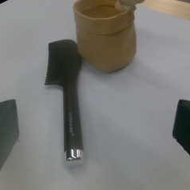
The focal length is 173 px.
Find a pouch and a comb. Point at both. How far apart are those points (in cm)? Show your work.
Pouch: at (106, 36), depth: about 19.9 cm
Comb: at (68, 104), depth: about 19.9 cm
Gap across the image: about 9.0 cm
Depth gap = 19.9 - 19.9 = 0.0 cm
Straight-line distance = sqrt(gap across the image^2 + depth gap^2) = sqrt(9.0^2 + 0.0^2) = 9.0 cm
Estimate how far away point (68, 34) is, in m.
0.32
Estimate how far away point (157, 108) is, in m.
0.20
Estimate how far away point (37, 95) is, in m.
0.23
